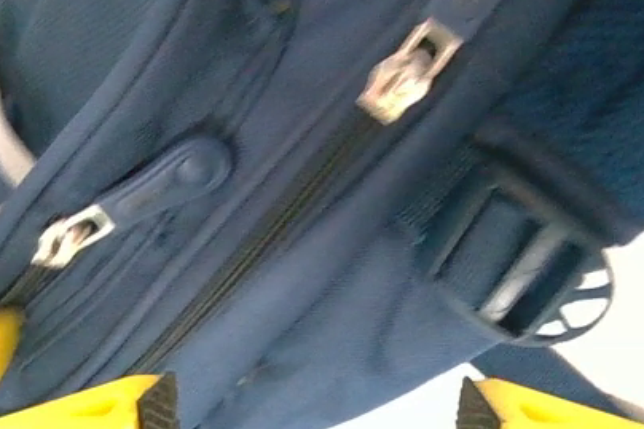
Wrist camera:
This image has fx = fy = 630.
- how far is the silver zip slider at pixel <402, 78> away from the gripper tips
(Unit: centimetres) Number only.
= 6.8
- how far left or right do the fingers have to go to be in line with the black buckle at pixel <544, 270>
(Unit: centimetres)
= 4.9 right
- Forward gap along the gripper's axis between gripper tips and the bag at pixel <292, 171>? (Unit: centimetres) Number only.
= 5.9
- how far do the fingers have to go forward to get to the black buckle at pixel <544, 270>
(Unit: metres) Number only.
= 0.045
